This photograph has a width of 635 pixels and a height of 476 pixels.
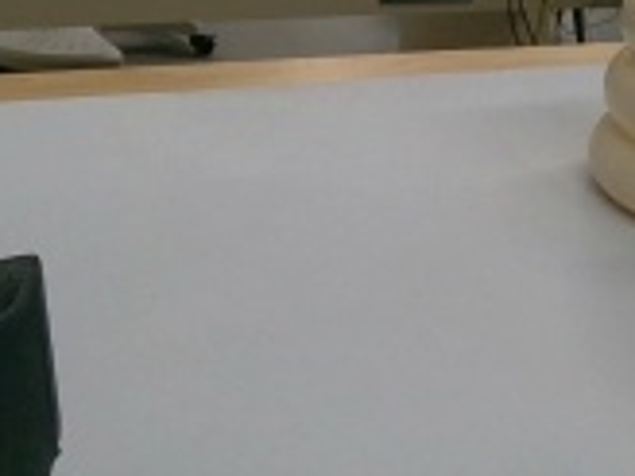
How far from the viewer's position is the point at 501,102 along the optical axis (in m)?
0.48

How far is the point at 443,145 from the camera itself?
0.43 metres

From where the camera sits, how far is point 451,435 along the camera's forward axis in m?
0.25

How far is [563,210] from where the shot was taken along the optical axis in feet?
1.23

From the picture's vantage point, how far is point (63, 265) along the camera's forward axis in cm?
31.2

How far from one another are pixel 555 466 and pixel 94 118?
0.942ft

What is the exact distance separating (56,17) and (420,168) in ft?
3.99

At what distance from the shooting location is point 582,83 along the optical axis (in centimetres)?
52.2

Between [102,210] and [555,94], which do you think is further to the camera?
[555,94]

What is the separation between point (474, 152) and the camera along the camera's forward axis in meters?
0.42

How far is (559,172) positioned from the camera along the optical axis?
0.41 m

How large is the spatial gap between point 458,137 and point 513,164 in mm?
36

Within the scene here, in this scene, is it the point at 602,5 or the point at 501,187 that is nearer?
the point at 501,187

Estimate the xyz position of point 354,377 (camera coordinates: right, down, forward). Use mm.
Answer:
(12, 44, 269)

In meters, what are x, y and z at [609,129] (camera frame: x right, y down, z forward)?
(0.133, -0.050, 0.377)

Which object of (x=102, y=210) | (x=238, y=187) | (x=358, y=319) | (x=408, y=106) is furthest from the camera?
(x=408, y=106)

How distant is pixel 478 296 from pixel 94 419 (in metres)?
0.14

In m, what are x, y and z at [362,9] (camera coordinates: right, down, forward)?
(0.089, -0.449, 1.646)

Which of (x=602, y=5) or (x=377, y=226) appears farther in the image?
(x=602, y=5)

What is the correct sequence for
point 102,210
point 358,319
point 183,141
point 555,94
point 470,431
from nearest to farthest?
point 470,431
point 358,319
point 102,210
point 183,141
point 555,94

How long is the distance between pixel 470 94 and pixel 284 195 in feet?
0.56

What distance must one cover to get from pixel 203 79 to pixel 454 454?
1.147 feet

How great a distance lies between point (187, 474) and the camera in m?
0.23
